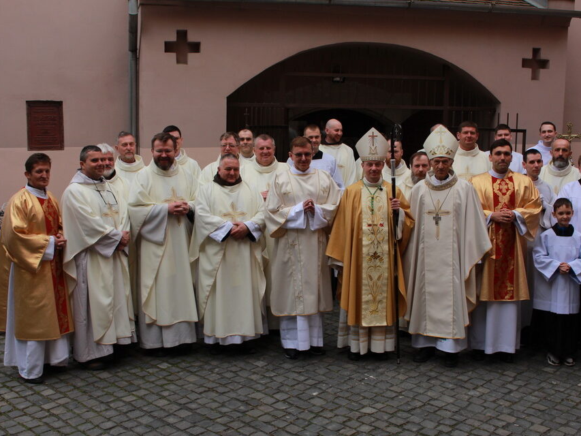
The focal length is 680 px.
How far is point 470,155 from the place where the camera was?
294 inches

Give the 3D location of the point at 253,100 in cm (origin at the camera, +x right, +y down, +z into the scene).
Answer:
(-63, -199, 1160)

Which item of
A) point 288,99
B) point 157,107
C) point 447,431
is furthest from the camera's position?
point 288,99

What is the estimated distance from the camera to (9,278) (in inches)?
217

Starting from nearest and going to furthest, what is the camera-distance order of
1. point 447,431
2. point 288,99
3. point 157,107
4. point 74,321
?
point 447,431
point 74,321
point 157,107
point 288,99

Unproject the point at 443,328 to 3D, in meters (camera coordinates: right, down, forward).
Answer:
(1.29, 0.93, 5.76)

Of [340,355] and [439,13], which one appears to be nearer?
[340,355]

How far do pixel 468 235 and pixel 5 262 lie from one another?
379 centimetres

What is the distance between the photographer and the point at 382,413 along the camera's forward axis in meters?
4.78

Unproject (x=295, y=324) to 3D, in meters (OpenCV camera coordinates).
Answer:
(0.05, 0.95, 6.10)

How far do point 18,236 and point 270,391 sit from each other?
2.25m

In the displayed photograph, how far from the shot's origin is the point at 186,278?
244 inches

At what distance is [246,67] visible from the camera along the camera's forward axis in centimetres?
1040

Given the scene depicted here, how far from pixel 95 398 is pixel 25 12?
7.99 metres

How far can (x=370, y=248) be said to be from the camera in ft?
19.3

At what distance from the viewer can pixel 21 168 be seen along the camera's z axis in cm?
1116

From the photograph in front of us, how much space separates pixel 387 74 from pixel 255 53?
2.87 metres

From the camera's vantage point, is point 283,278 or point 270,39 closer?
point 283,278

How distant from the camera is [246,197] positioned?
6.24m

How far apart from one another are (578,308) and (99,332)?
4081 millimetres

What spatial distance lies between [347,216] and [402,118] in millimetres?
7711

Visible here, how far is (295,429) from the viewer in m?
4.56

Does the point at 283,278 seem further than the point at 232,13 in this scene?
No
